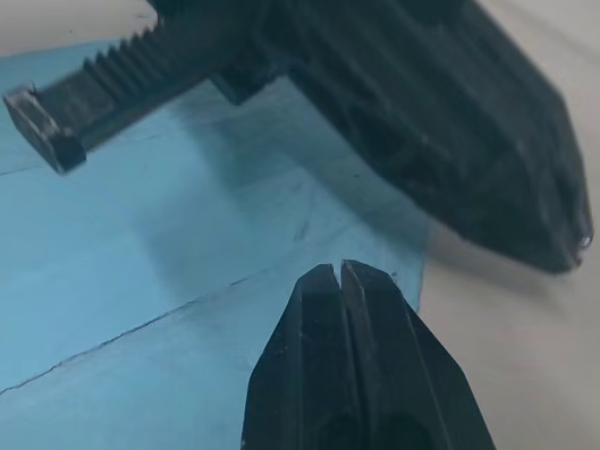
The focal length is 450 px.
How far is the surface at (x=48, y=416) from me, looking through this camera?
A: 0.08 metres B: 0.13 metres
A
Tell me the distance from the viewpoint to the surface at (x=91, y=64).
A: 0.04 metres B: 0.08 metres
B
The surface at (x=264, y=378) or the surface at (x=526, y=371): which one is nearer the camera?
A: the surface at (x=526, y=371) B: the surface at (x=264, y=378)
B
For this image, determine the depth of the surface at (x=241, y=313).
A: 0.10 metres B: 0.23 metres C: 0.06 metres D: 0.15 metres
A
how far apart the surface at (x=264, y=378) and the surface at (x=48, y=416)
A: 0.02 metres B: 0.03 metres C: 0.05 metres
C
